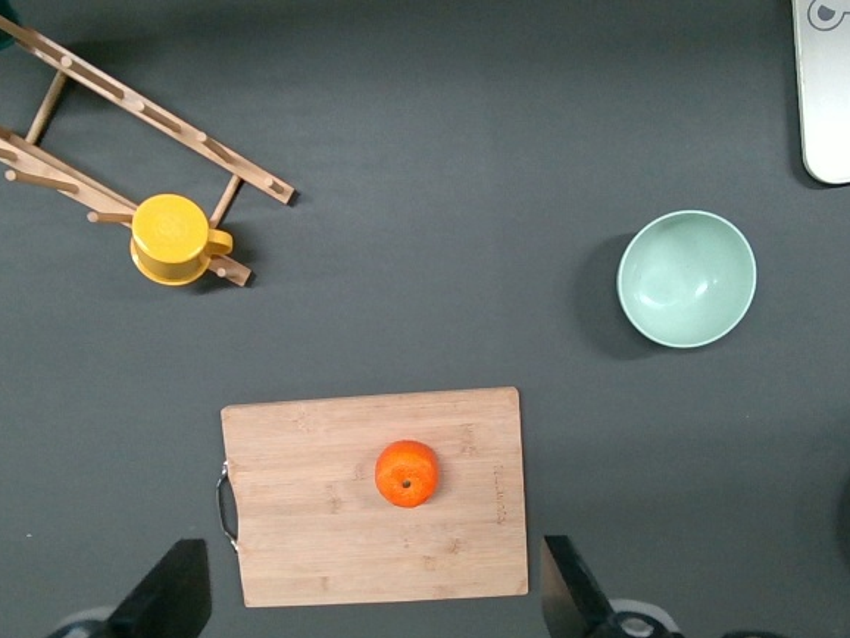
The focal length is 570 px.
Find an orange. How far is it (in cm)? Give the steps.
Pixel: (406, 463)
Opposite edges: (406, 440), (406, 506)
Span in the image = 506 - 440 = 66 px
Real span ≈ 7.0 cm
Distance from the camera = focal length · real span / span in the image = 570 · 7.0 / 66 = 60.5 cm
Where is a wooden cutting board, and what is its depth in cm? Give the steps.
Pixel: (322, 540)
Opposite edges: (238, 507), (522, 490)
Span in the image = √((522 - 238)² + (507 - 490)²) = 285 px
Real span ≈ 32.3 cm
Distance from the camera = focal length · real span / span in the image = 570 · 32.3 / 285 = 64.6 cm
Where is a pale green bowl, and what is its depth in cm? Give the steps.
Pixel: (688, 265)
Opposite edges: (637, 328), (736, 229)
Span in the image = √((736 - 637)² + (328 - 229)²) = 140 px
Real span ≈ 13.3 cm
Distance from the camera = focal length · real span / span in the image = 570 · 13.3 / 140 = 54.1 cm
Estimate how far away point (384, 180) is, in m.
0.613
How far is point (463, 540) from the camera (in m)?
0.642
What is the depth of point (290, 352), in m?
0.638
